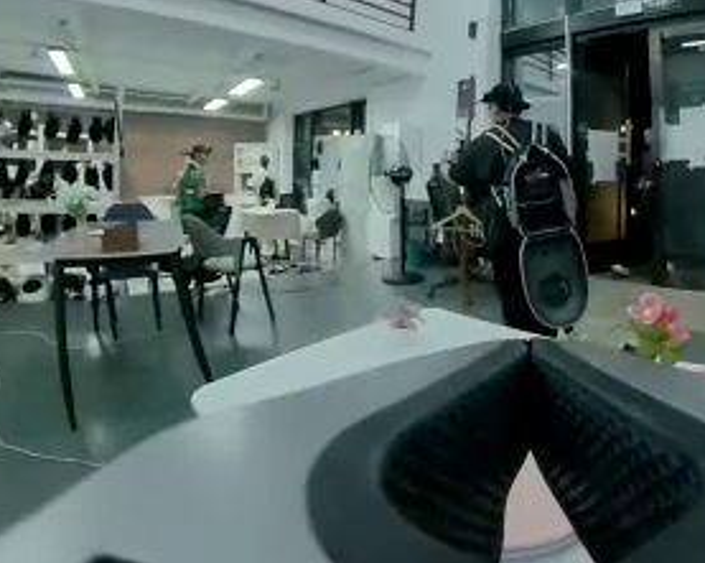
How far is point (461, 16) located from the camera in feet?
13.945

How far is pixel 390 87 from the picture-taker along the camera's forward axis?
19.059 feet

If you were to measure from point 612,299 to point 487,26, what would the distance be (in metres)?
3.664

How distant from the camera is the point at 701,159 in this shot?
2.423 m

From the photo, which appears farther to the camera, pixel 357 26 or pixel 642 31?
pixel 357 26

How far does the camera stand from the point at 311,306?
4.046 metres

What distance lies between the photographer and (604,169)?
11.064 ft

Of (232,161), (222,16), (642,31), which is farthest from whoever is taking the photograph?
(232,161)

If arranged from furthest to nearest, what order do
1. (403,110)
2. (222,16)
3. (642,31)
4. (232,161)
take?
(232,161) > (403,110) > (222,16) > (642,31)

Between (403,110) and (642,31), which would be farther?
(403,110)

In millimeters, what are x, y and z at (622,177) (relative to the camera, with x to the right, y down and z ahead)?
(2728, -966, 3234)

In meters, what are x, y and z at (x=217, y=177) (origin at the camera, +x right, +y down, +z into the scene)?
(-2.872, -1.993, 8.381)

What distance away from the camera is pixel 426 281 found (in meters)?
4.471

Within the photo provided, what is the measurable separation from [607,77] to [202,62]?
217.73 inches

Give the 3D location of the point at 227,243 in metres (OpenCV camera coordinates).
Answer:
(-0.918, -0.249, 3.069)

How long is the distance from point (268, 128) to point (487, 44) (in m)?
5.424

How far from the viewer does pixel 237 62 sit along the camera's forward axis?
17.413ft

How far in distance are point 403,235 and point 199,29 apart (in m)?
3.271

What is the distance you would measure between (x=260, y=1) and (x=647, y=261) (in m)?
5.021

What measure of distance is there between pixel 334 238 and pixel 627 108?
5096mm

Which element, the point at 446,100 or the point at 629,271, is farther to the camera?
the point at 446,100

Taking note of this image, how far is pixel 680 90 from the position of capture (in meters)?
2.389

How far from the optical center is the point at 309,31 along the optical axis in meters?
4.156
